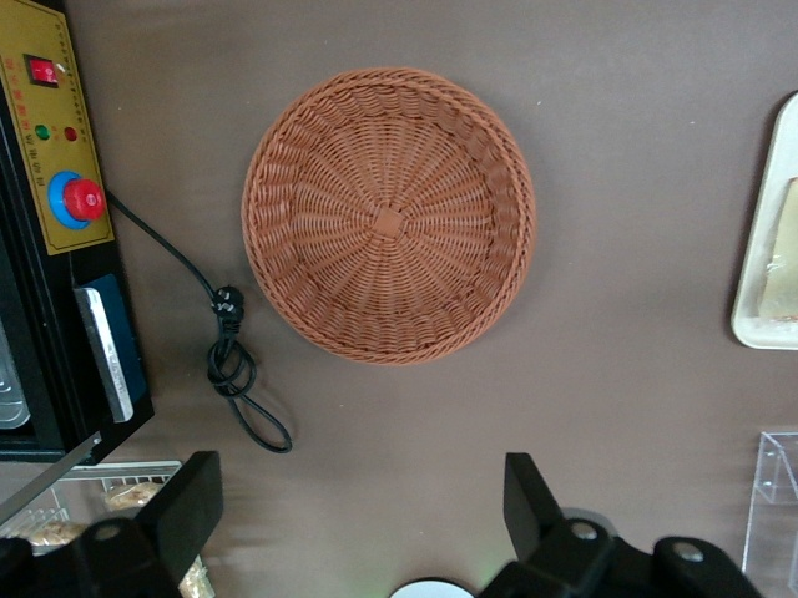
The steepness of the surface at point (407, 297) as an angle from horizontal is 1°.
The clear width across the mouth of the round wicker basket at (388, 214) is 27 cm.
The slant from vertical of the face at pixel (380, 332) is 38°.
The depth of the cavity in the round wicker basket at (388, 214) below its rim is 4 cm.
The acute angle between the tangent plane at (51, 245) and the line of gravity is 2°.
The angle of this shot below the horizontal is 72°.
